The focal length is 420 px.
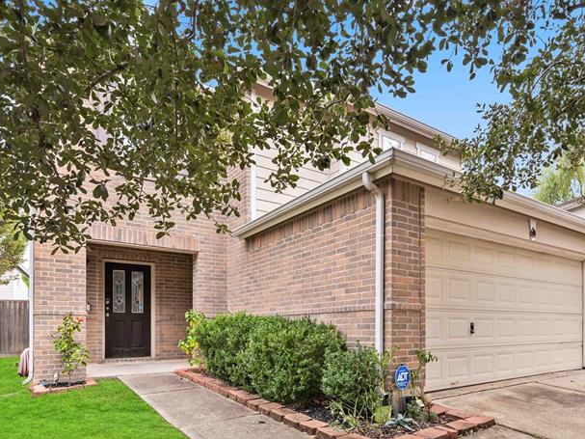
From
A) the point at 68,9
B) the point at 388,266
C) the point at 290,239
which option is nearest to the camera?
the point at 68,9

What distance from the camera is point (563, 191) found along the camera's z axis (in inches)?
603

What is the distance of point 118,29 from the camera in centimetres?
241

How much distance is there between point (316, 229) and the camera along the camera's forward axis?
6012 millimetres

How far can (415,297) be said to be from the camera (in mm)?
4698

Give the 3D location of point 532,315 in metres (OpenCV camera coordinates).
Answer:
(4.00, 1.60, 6.48)

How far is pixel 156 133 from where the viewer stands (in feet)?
9.45

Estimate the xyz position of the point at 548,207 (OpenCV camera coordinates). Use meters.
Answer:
(4.04, -0.18, 6.22)

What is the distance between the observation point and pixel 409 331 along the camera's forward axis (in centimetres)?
459

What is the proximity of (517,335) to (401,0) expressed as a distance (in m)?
5.77

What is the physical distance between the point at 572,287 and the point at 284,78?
7437 millimetres

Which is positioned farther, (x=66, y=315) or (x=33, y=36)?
(x=66, y=315)

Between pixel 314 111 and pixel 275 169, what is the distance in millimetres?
6768

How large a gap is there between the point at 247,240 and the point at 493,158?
530 cm

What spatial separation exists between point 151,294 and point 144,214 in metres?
2.00

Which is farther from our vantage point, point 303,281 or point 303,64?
point 303,281

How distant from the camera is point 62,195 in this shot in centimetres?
289

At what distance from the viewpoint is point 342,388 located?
14.2 feet

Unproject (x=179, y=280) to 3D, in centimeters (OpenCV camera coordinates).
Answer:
(-251, 142, 983)

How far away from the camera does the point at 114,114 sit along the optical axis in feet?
10.3

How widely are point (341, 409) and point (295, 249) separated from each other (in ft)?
9.21

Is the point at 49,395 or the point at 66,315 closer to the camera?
the point at 49,395

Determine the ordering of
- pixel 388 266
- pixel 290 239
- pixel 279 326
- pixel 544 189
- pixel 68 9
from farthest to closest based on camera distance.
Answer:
pixel 544 189, pixel 290 239, pixel 279 326, pixel 388 266, pixel 68 9
